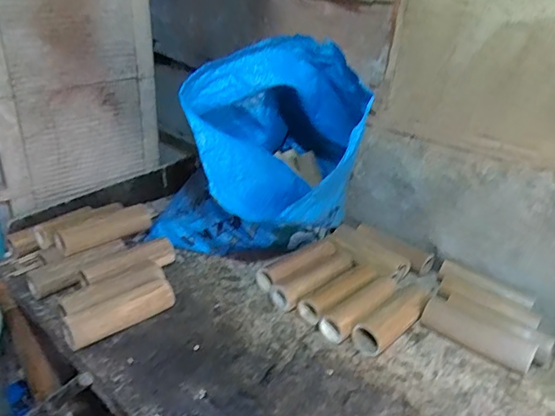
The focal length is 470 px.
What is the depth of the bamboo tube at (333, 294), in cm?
89.8
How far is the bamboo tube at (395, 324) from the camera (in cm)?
83.7
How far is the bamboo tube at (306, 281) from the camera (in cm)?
91.6
